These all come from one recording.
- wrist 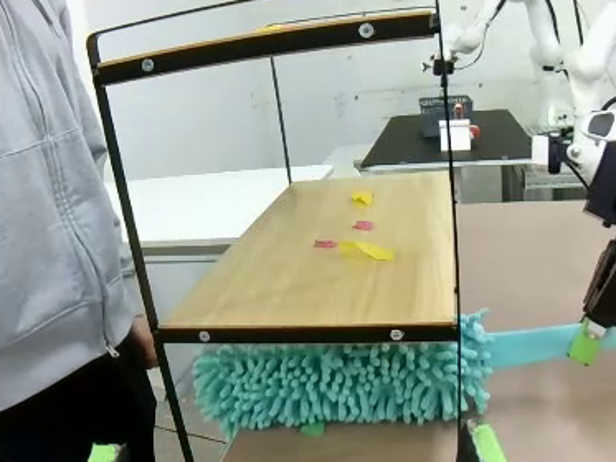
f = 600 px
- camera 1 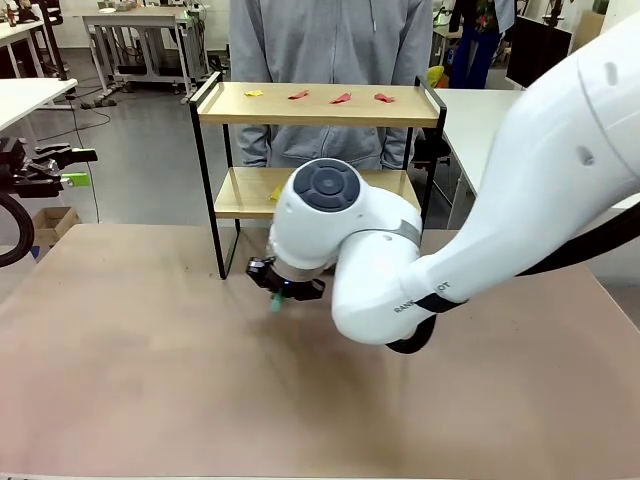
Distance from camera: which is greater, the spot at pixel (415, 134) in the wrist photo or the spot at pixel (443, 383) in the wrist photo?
The spot at pixel (415, 134) in the wrist photo

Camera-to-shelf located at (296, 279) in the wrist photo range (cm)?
~44.1 centimeters

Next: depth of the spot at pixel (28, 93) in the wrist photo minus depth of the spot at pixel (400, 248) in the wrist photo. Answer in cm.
~13.2 centimeters

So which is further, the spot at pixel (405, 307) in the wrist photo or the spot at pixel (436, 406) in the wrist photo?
The spot at pixel (436, 406) in the wrist photo

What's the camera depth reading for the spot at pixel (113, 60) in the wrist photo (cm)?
~33.6 centimeters

